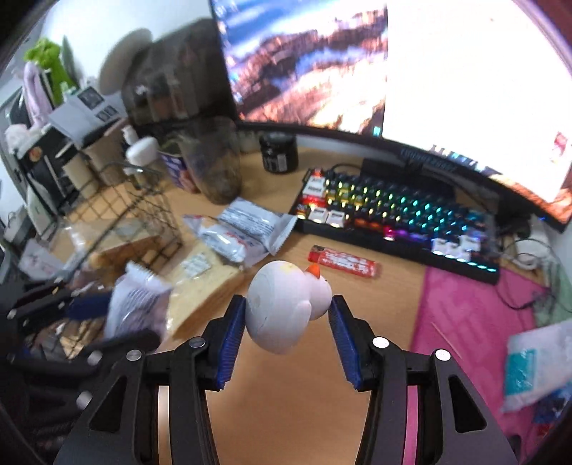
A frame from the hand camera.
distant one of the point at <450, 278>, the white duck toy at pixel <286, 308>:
the point at <450, 278>
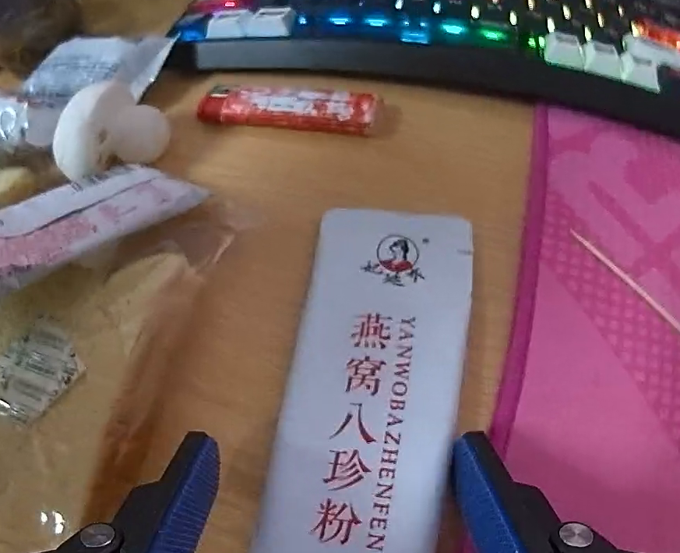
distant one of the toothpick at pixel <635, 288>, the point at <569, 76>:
the point at <569, 76>
